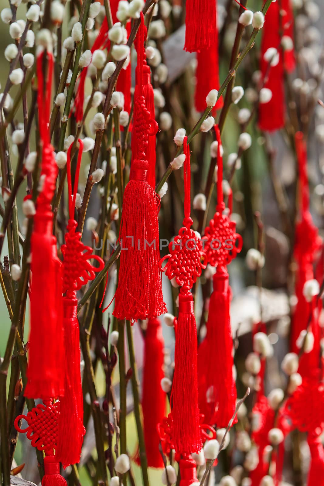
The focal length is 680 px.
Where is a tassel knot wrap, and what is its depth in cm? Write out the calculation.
Location: (46, 268)
Opposite edges: (44, 54), (44, 399)
Size in the image = 399 - 54 = 345 px
Real size ≈ 20.0 cm
Distance from the camera = focal length × real size / size in the image = 680 × 20.0 / 345 = 39.4 cm
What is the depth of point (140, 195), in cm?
44.8
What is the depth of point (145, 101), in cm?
45.9
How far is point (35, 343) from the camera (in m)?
0.40
